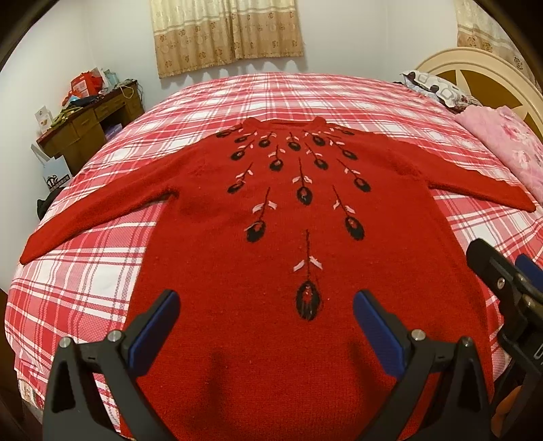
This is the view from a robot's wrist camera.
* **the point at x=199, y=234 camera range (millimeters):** 208
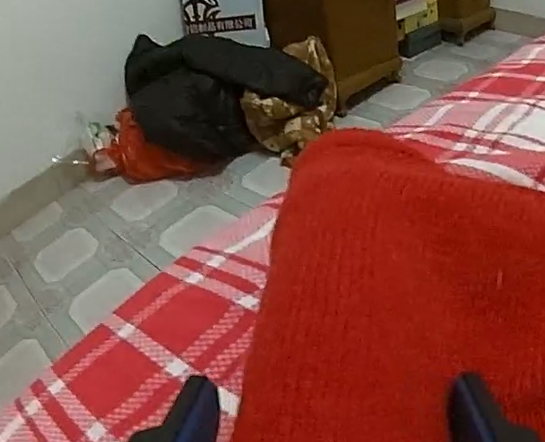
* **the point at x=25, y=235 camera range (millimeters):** 1405
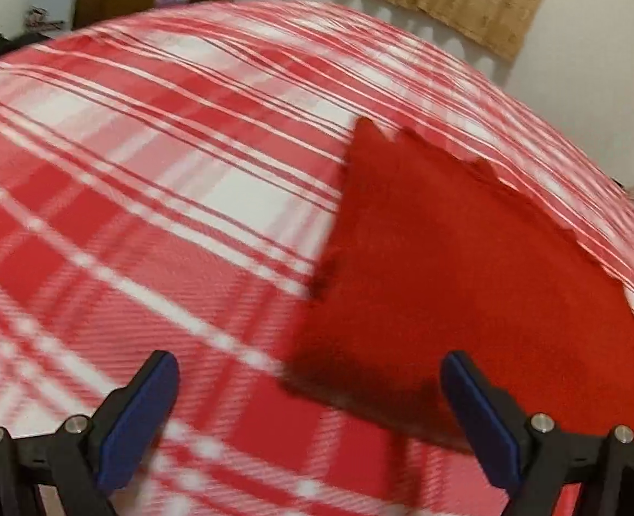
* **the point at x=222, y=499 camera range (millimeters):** 86
